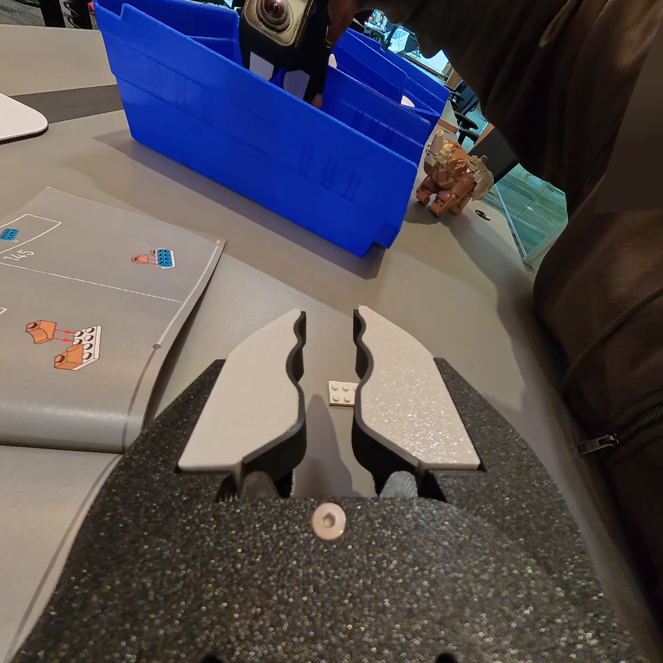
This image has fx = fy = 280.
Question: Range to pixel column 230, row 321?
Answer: About 0.194 m.

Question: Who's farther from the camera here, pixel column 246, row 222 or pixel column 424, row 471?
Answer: Pixel column 246, row 222.

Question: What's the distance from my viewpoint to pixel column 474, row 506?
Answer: About 0.055 m.

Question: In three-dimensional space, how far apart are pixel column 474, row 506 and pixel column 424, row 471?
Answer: About 0.011 m.

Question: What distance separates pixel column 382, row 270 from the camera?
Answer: About 0.301 m.

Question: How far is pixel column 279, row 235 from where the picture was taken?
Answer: About 0.275 m.

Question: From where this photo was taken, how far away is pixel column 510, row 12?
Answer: About 0.291 m.

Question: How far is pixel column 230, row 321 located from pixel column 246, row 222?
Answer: About 0.124 m.

